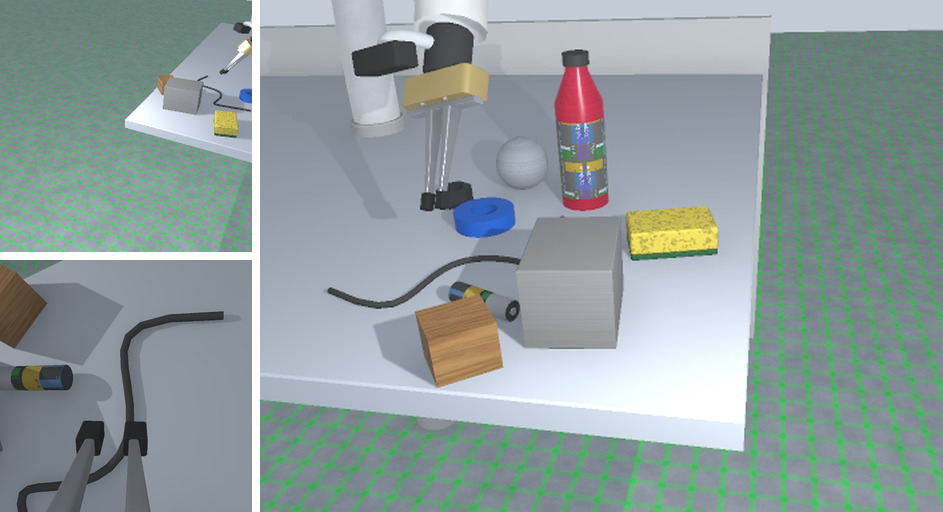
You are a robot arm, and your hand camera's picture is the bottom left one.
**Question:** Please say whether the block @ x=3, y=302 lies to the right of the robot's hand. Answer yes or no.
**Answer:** no

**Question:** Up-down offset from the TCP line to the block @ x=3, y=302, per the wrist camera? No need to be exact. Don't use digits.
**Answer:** six centimetres up

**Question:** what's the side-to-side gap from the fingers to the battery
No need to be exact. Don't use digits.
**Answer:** seven centimetres left

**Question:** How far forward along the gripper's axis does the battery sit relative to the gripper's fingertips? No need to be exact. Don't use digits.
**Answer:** eight centimetres

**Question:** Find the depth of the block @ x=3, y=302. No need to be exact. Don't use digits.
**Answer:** twenty-one centimetres

